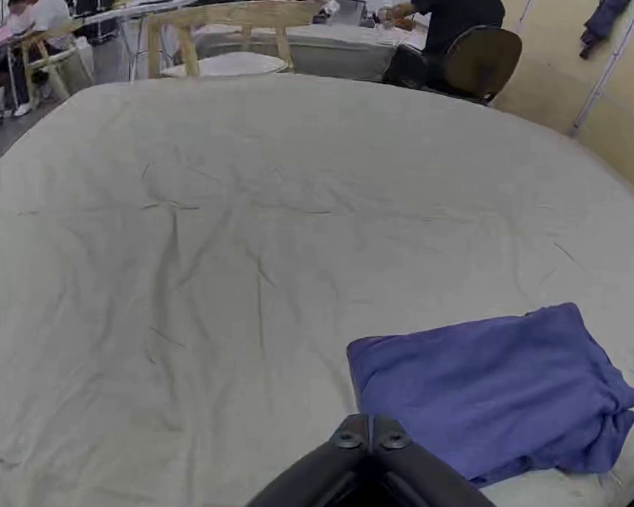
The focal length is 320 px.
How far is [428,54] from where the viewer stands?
134.5 cm

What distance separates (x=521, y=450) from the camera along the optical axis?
17.3 cm

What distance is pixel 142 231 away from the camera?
0.38 metres

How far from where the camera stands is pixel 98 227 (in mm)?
374

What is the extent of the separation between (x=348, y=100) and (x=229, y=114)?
0.32 meters

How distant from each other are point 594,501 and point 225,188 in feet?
1.93

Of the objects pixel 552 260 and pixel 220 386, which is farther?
pixel 552 260

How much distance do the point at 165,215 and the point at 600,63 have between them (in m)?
2.17

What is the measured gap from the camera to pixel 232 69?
3.450 feet

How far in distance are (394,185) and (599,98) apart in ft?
5.71

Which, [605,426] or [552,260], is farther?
[552,260]

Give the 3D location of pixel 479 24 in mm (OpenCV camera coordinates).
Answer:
(706, -1118, 1152)

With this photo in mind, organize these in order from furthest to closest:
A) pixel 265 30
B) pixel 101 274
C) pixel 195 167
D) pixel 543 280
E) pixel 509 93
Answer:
pixel 509 93, pixel 265 30, pixel 195 167, pixel 543 280, pixel 101 274

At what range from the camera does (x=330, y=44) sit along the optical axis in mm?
1654

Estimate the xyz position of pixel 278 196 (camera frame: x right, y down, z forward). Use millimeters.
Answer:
(-55, -80, 444)

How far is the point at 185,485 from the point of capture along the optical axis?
193 millimetres

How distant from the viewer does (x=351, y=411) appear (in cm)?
24.7

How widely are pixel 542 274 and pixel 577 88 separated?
184.0 cm

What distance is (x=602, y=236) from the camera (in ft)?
1.60

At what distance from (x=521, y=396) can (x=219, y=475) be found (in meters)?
0.25

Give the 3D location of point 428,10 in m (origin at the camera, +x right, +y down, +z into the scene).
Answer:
(0.486, -1.228, 1.249)

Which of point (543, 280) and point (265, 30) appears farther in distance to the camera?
point (265, 30)

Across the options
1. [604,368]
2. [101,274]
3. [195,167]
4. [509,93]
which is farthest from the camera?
[509,93]
